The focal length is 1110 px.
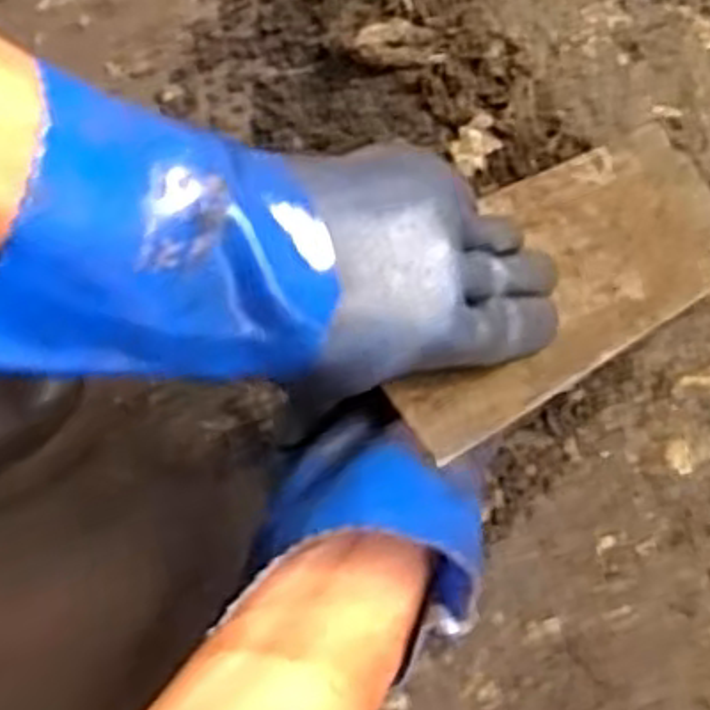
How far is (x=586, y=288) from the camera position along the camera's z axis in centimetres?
53.2

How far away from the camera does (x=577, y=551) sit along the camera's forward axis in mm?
586

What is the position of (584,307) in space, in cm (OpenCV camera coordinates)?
(11.1, -2.3, 52.5)

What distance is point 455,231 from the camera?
431mm

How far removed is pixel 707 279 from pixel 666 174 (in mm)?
71

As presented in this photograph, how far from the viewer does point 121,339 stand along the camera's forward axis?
0.406 m

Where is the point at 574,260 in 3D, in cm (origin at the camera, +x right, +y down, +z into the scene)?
(10.9, -4.8, 54.0)

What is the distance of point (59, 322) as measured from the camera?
1.292ft

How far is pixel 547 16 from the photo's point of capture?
2.141ft

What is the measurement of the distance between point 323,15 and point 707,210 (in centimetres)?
25.6

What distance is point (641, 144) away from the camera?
61.2 centimetres

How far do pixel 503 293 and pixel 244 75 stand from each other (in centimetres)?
28.2

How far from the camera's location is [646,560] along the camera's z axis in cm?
58.0

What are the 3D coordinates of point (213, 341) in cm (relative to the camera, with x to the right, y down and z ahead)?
(-5.0, -0.6, 41.6)

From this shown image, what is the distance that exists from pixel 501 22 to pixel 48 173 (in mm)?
366

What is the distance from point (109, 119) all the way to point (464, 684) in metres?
0.350

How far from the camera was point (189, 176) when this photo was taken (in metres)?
0.395

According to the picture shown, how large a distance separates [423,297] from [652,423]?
0.228 meters
